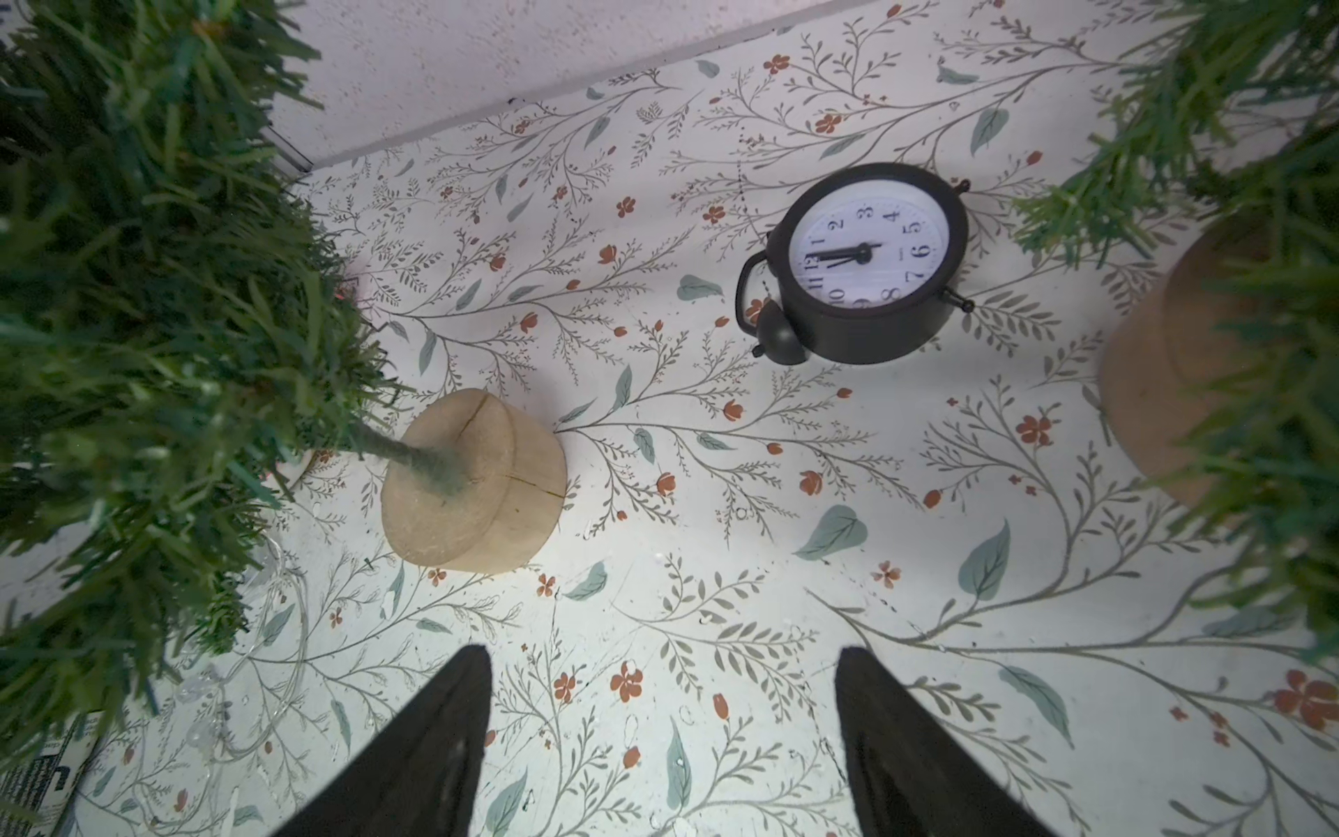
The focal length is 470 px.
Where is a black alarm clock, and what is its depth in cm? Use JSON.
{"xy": [867, 245], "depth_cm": 22.7}
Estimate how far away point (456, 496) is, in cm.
25.0
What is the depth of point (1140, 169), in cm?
14.6
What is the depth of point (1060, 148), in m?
0.244
